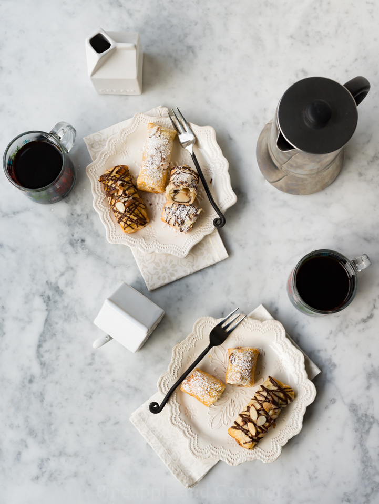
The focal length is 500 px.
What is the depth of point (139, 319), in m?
0.678
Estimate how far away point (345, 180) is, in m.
0.740
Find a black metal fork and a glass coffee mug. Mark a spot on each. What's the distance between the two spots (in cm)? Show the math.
Black metal fork: pixel (188, 145), depth ≈ 72.6 cm
Glass coffee mug: pixel (325, 282), depth ≈ 68.3 cm
Difference in the image plane ≈ 27.0 cm
Depth difference = 72.6 − 68.3 = 4.3 cm
Total distance = √(difference in the image plane² + depth difference²) = √(27.0² + 4.3²) = 27.3 cm
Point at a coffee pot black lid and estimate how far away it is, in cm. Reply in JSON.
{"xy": [317, 115], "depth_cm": 57.9}
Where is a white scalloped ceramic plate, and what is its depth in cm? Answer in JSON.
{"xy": [235, 397], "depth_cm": 69.5}
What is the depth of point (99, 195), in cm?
70.7
